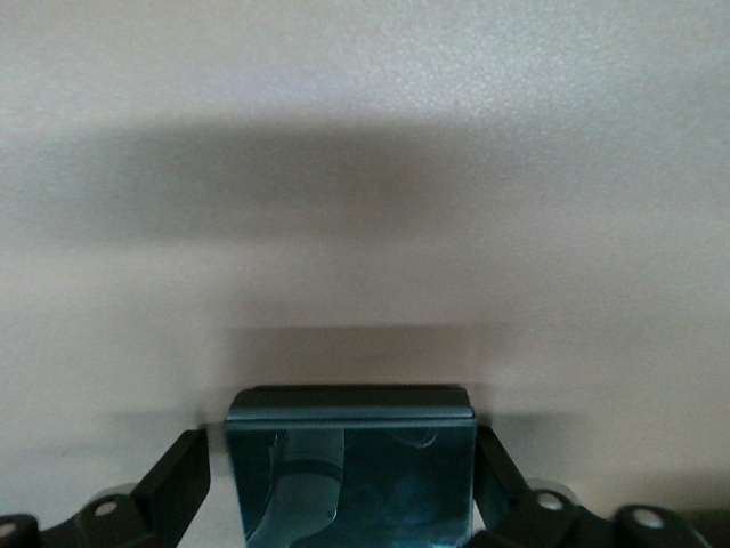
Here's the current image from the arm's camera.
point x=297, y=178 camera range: 11.3 centimeters.
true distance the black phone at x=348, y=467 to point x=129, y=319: 7.7 centimeters.
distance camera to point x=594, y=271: 11.8 centimeters.
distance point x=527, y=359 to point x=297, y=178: 8.2 centimeters.
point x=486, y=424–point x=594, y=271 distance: 5.6 centimeters.
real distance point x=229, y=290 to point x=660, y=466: 14.3 centimeters.
